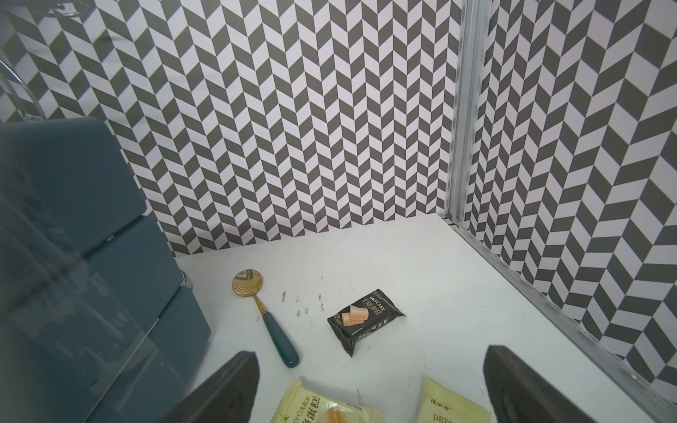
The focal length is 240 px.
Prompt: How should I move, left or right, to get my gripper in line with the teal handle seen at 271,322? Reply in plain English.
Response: For the teal handle seen at 271,322, it's left.

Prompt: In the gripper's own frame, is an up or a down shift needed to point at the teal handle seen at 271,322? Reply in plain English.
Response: It's down.

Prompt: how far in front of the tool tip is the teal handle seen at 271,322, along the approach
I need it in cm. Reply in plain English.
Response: Close to 14.4 centimetres.

